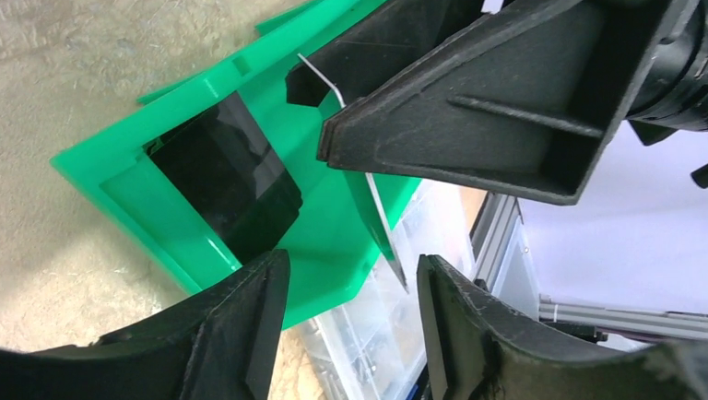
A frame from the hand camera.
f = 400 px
- the spot at pixel (579, 76) depth value: 11.8 centimetres
- the spot at pixel (503, 17) z-depth: 10.2 centimetres
- closest to lens, the spot at pixel (579, 364) or the spot at pixel (216, 136): the spot at pixel (579, 364)
